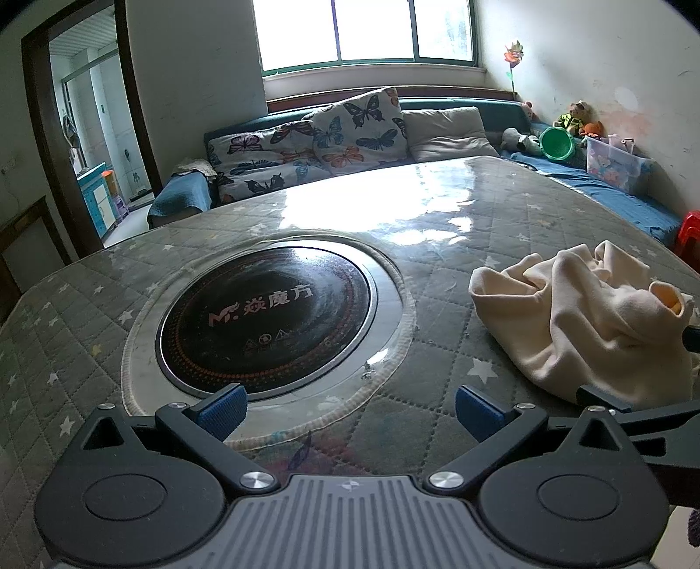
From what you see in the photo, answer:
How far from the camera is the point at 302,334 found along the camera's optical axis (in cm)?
28.9

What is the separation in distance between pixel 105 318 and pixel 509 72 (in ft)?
9.753

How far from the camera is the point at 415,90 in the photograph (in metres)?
1.971

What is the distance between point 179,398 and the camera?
241mm

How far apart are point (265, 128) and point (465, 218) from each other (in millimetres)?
1667

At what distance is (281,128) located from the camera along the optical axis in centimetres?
159.8

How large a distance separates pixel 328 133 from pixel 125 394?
5.750ft

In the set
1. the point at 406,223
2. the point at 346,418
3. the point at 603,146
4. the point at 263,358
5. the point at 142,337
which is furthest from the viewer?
the point at 603,146

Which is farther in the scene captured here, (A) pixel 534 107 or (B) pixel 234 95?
(A) pixel 534 107

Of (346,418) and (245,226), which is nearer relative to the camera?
(346,418)

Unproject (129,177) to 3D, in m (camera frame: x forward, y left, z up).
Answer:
(3.376, 3.022, 1.760)

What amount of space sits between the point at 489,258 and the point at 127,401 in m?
0.403

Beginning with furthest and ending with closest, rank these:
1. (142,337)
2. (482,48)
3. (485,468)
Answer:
1. (482,48)
2. (142,337)
3. (485,468)

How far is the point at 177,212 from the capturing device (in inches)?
43.97

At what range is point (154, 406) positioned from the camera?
0.234 metres

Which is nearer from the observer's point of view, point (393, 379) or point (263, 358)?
point (393, 379)

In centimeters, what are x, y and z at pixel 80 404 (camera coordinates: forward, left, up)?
(23.2, 27.5, -9.8)

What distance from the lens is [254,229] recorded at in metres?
0.464

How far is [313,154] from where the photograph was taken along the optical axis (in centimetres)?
165.6

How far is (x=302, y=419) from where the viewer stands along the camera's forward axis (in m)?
0.218

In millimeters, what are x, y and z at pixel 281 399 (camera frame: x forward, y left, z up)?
(235, 53, -69)

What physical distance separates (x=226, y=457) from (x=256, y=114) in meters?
2.098

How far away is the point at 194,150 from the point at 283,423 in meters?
2.027
